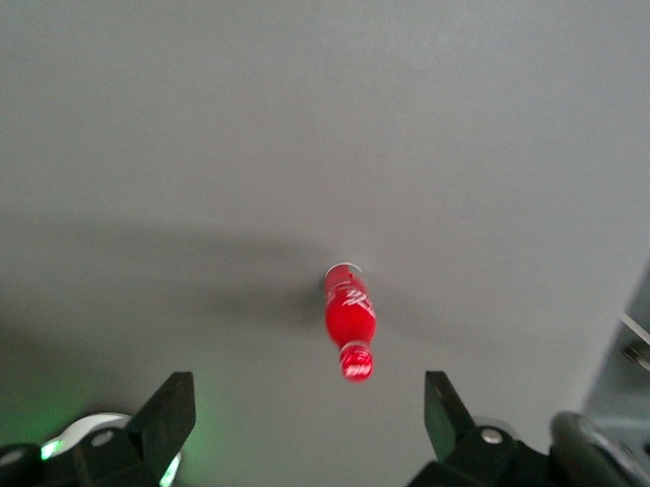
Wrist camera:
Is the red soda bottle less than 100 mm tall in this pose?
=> no
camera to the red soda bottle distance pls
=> around 363 mm
